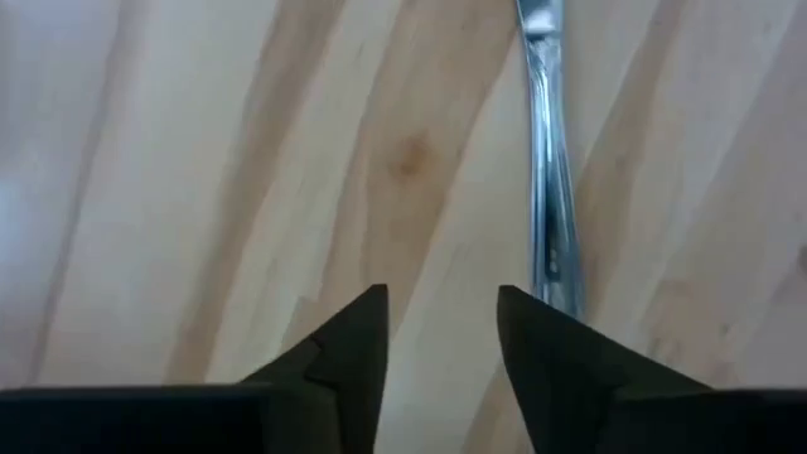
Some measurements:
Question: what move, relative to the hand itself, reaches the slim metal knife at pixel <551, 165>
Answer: Right 45 millimeters / up 26 millimeters / forward 58 millimeters

